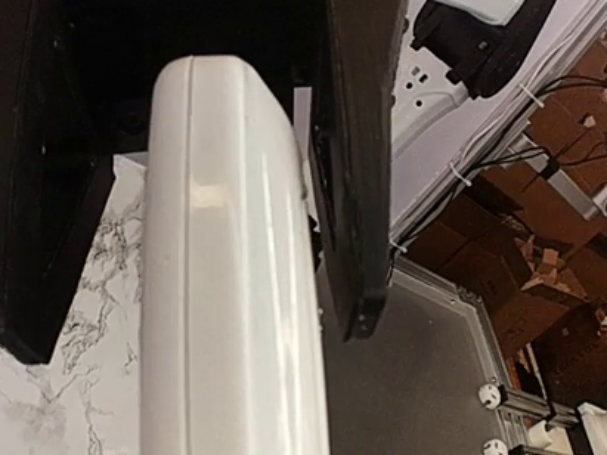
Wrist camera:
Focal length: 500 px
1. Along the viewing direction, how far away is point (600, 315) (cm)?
251.8
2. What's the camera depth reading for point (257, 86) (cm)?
7.1
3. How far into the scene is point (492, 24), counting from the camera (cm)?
37.5
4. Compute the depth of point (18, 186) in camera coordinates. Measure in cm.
7.0
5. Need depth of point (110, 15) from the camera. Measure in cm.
10.0
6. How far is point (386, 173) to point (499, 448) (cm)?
70.8
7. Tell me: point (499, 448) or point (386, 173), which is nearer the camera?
point (386, 173)
